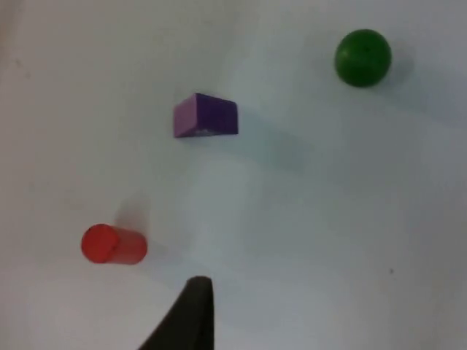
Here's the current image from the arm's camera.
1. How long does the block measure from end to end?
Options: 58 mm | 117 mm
58 mm
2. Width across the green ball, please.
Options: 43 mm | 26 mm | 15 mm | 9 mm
43 mm
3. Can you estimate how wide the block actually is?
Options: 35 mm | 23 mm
35 mm
